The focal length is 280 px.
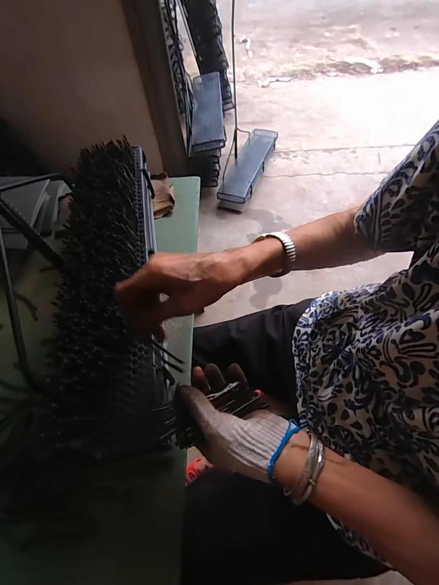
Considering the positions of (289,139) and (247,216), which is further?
(289,139)

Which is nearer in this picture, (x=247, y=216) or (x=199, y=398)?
(x=199, y=398)

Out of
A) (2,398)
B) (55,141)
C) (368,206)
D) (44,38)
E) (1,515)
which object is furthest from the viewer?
(55,141)

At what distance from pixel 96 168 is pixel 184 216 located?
195 millimetres

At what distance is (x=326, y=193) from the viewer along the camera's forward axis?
154.5 centimetres

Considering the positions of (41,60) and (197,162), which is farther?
(197,162)

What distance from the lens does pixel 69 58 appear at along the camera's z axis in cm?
111.8

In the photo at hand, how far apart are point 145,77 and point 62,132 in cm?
49.1

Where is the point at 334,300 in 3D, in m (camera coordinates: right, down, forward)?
(0.189, 0.013, 0.462)

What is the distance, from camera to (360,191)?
155.3 centimetres

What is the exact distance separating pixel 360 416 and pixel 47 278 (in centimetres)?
61.0

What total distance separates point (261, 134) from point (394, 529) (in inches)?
75.42

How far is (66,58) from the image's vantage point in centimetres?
111.8

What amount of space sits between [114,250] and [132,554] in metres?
0.41

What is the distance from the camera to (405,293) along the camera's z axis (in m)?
0.26

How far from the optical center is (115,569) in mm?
347

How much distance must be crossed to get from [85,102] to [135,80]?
0.928 feet

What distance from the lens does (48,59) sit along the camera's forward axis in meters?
1.11

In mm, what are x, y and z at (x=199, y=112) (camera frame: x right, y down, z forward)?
(-106, -946, 1489)

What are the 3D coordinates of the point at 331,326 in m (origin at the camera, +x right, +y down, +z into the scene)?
(0.170, 0.052, 0.428)

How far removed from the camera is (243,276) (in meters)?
0.30

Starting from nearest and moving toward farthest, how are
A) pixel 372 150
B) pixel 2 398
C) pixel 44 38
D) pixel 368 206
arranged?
pixel 368 206
pixel 2 398
pixel 44 38
pixel 372 150

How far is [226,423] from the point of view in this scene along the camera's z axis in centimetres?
28.3
